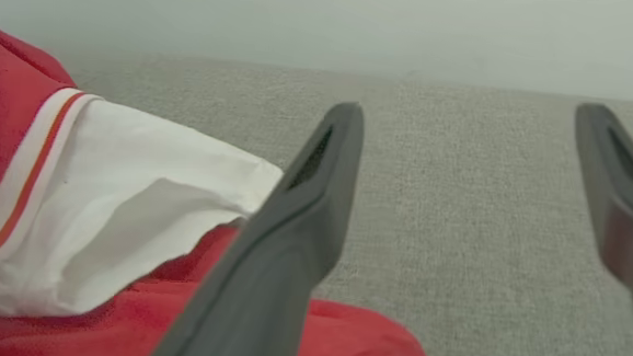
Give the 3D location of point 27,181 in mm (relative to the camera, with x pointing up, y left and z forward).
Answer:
(1, 119, 263)

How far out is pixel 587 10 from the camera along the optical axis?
0.472 m

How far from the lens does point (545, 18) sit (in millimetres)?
489

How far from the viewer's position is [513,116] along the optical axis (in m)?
0.339

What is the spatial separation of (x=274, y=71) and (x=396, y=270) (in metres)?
0.215

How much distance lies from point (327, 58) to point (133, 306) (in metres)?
0.393

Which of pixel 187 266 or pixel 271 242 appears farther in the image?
pixel 187 266

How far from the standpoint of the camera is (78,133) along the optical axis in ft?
0.901

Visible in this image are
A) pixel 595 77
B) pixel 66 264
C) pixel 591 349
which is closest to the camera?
pixel 591 349

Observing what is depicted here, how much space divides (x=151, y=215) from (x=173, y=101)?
0.116m

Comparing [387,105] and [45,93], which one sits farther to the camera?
[387,105]

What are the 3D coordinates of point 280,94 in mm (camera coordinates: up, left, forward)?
(55, 23, 361)

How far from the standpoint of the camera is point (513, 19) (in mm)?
498

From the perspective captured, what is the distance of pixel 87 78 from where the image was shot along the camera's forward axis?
1.263ft

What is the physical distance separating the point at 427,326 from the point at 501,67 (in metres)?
0.390

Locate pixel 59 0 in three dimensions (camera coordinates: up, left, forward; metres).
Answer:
(0.186, 0.262, 0.605)

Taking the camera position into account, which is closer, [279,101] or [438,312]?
[438,312]

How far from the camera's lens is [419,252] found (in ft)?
0.804

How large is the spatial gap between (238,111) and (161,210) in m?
0.102

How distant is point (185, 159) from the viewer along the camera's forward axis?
10.60 inches

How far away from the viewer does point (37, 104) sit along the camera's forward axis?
0.280 metres

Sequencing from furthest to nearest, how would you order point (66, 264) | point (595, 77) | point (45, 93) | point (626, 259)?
1. point (595, 77)
2. point (45, 93)
3. point (66, 264)
4. point (626, 259)

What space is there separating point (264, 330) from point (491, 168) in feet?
0.786
